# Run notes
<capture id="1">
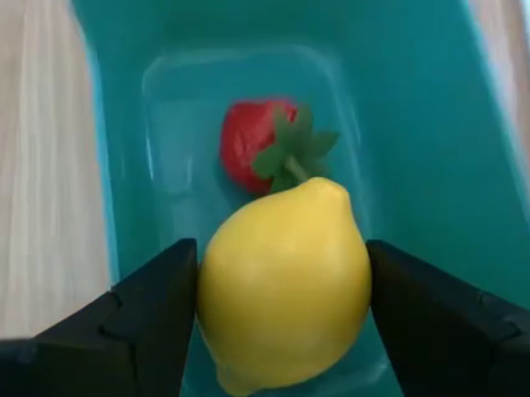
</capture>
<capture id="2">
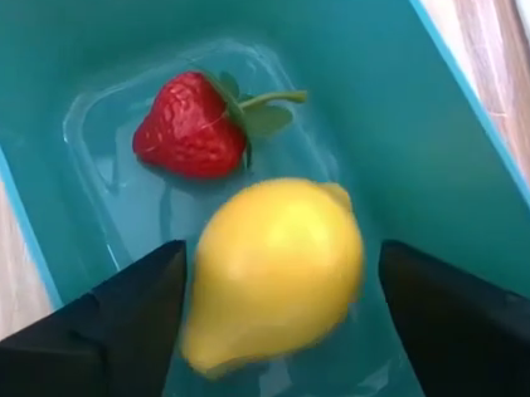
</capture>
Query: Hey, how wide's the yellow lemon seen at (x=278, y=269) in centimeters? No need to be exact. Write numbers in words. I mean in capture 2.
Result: Five centimetres
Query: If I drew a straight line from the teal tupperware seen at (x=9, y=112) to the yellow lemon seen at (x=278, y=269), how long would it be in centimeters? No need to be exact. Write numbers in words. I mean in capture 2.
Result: Eight centimetres
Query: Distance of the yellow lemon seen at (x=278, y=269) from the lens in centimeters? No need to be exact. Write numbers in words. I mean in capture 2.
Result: Nine centimetres
